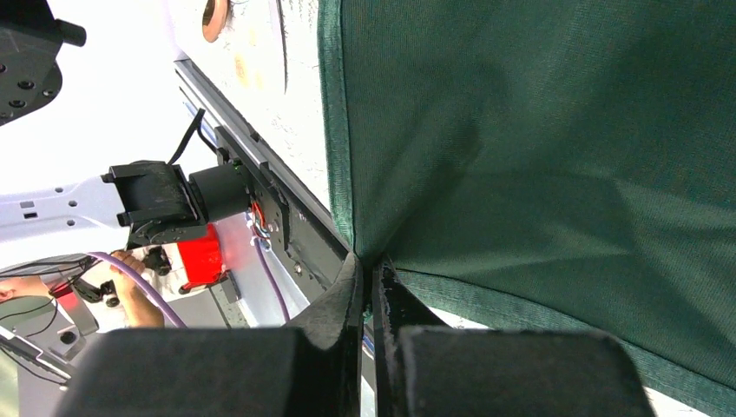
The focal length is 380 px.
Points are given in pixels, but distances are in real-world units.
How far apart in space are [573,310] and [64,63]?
690 millimetres

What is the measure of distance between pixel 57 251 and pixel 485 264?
37.8 cm

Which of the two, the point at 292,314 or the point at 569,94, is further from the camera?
the point at 292,314

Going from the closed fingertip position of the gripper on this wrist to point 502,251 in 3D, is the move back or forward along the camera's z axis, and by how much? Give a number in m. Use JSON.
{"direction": "forward", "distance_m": 0.026}

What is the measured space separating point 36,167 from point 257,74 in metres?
0.485

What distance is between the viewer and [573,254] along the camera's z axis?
0.151 m

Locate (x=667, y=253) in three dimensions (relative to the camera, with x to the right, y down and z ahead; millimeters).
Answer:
(101, 14, 126)

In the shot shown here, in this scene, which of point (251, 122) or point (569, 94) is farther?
point (251, 122)

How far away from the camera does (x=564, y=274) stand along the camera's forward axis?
15.6 cm

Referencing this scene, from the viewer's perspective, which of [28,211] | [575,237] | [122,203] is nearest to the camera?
[575,237]

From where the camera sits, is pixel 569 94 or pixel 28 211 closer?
pixel 569 94

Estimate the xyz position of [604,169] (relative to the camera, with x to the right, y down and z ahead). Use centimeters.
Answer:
(8.2, -1.5, 13.2)

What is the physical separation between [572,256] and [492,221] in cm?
3.7

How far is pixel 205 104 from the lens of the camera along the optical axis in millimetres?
532

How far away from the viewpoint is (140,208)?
37.8cm

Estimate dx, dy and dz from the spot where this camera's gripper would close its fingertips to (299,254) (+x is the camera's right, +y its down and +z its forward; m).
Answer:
(-0.077, 0.027, 0.258)

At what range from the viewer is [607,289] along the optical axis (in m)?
0.145

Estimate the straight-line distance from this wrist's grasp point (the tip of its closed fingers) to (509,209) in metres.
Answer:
0.067

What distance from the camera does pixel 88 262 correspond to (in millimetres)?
706

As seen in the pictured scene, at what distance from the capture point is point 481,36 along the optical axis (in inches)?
5.81

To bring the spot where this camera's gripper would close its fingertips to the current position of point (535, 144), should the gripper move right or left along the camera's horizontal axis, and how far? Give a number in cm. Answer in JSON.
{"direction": "right", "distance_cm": 6.5}

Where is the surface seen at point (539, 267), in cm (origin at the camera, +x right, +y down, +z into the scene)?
(7.3, 2.4, 16.4)

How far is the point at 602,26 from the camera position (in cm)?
11.0

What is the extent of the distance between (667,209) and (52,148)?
760mm

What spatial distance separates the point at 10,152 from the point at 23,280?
0.859ft

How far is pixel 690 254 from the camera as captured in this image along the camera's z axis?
12.1 cm

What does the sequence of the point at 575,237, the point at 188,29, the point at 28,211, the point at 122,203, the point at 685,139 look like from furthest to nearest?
1. the point at 188,29
2. the point at 122,203
3. the point at 28,211
4. the point at 575,237
5. the point at 685,139
